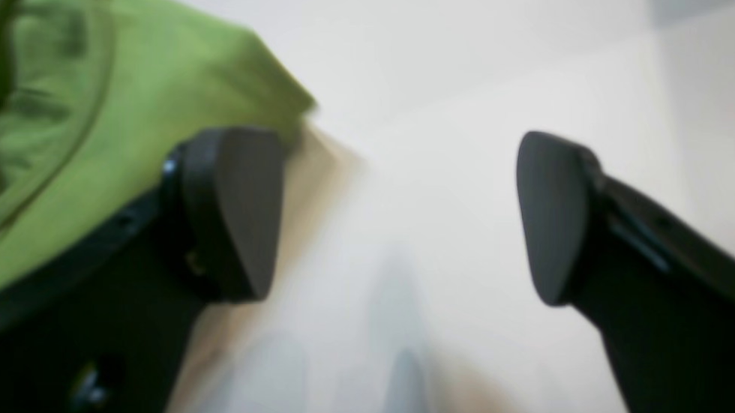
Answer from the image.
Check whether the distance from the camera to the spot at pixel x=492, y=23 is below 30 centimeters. Yes
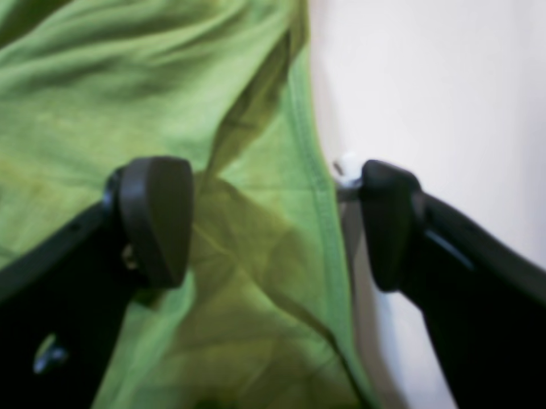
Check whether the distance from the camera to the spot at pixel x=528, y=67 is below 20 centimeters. Yes
